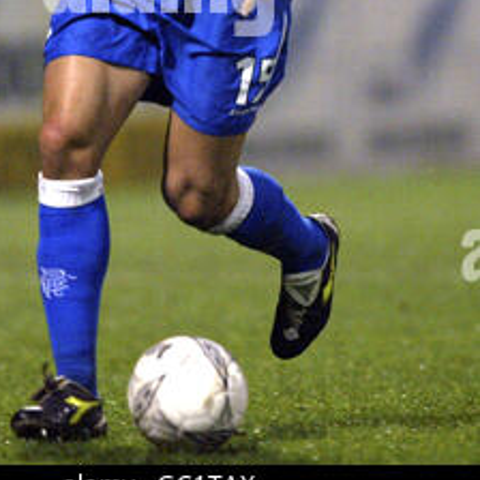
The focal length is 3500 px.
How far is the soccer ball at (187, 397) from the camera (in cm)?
712.9
